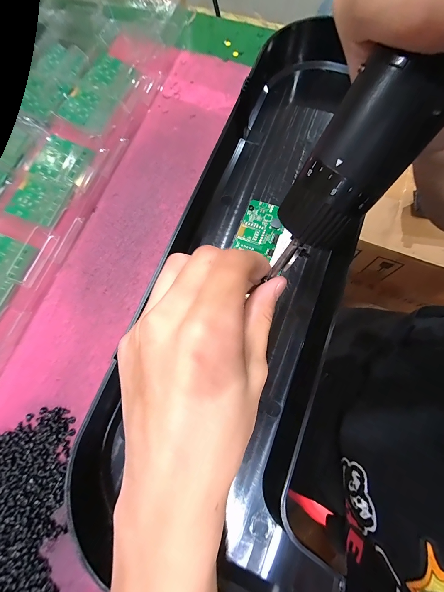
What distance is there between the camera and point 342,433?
28.7 centimetres

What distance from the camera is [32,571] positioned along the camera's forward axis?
0.182m

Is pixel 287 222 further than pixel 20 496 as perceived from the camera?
No

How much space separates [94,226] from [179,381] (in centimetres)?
21.5

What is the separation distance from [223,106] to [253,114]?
0.048 metres

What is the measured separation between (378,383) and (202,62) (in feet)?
1.377

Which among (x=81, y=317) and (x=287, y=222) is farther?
(x=81, y=317)

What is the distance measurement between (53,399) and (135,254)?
0.460 ft

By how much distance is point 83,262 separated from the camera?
25.0 cm

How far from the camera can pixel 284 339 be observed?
22.1cm

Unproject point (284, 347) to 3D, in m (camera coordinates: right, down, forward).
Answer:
(0.052, 0.043, 0.220)

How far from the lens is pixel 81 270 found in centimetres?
24.8

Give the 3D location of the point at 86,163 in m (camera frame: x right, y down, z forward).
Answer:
(-0.139, -0.135, 0.271)

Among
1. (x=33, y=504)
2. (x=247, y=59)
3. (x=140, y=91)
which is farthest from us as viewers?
(x=247, y=59)

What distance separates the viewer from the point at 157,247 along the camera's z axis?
0.827 ft

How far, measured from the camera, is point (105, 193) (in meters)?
0.266

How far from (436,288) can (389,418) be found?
1.382ft

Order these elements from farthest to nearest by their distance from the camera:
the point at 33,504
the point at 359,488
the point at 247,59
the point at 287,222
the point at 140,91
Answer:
1. the point at 247,59
2. the point at 140,91
3. the point at 359,488
4. the point at 33,504
5. the point at 287,222

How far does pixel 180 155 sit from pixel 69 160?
11.2 cm

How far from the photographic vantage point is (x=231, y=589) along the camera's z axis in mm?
179

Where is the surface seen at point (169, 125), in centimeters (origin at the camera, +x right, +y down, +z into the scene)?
(-5.7, -18.6, 28.9)

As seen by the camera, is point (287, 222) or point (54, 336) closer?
point (287, 222)

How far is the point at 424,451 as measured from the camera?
0.759 feet
